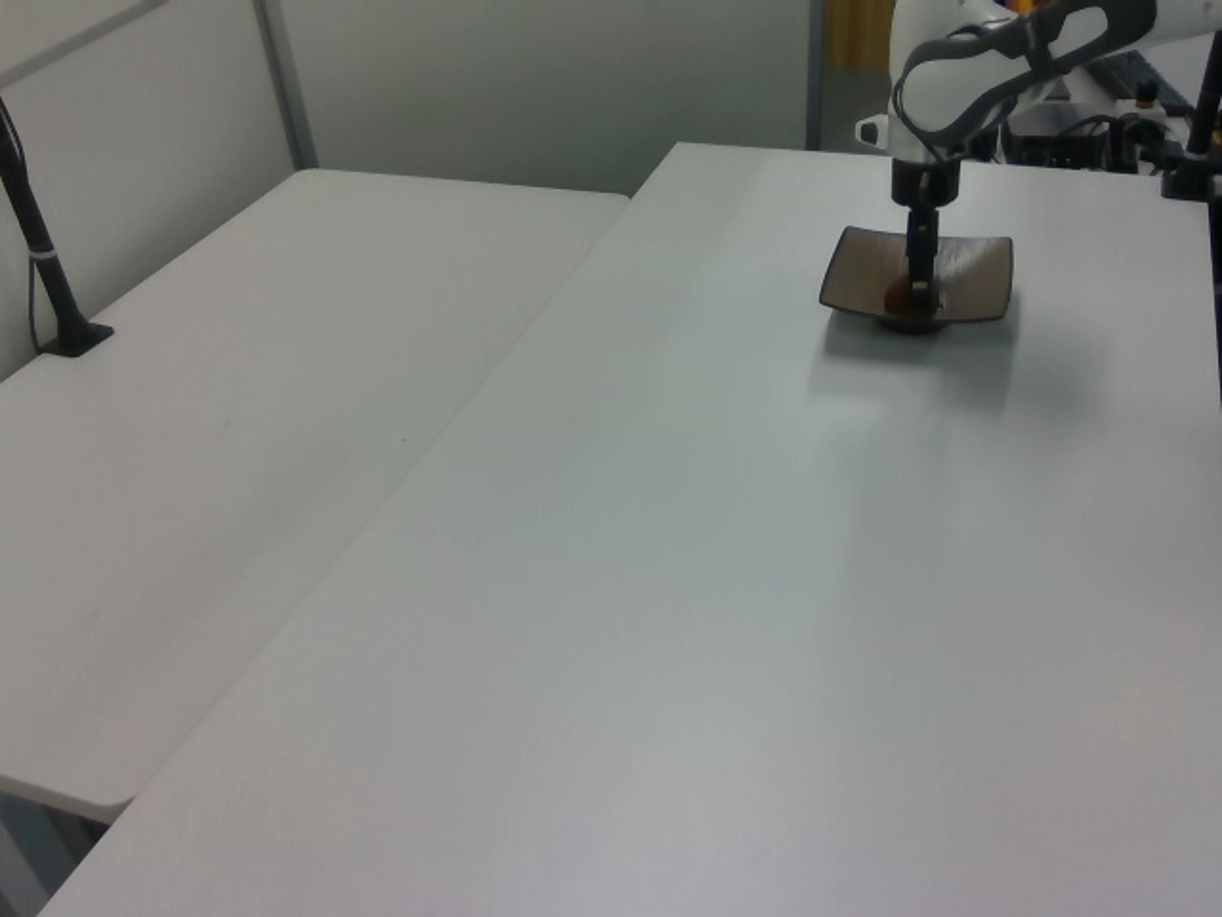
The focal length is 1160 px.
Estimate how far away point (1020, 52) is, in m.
1.056
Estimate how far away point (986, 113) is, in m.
1.112
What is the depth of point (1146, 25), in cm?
99.0
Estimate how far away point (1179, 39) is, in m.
1.010
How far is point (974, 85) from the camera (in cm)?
109.5
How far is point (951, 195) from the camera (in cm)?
130.9
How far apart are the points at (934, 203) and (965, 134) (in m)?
0.174
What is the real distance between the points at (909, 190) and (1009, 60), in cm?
25.0
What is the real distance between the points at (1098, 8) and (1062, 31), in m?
0.035
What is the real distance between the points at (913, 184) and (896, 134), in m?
0.059
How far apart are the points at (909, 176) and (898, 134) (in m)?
0.049
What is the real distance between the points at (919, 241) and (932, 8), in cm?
24.4
